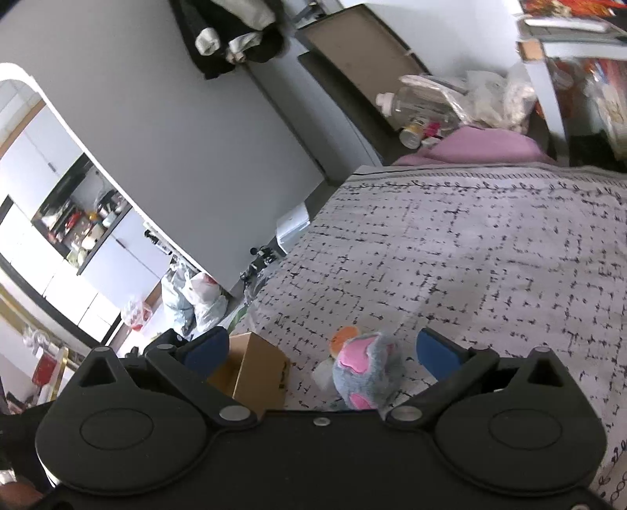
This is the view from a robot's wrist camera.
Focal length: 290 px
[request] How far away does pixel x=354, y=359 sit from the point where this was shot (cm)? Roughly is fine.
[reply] Close to 31 cm.
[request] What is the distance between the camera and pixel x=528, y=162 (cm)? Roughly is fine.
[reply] Close to 43 cm.
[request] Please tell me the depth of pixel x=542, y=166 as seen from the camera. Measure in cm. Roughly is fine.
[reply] Roughly 39 cm.
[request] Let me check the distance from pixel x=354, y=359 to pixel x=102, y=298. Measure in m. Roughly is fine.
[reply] Roughly 3.09 m in a straight line.
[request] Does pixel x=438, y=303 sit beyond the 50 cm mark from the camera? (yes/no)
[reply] No.
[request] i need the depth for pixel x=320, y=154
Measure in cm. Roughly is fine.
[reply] About 164 cm from the camera.
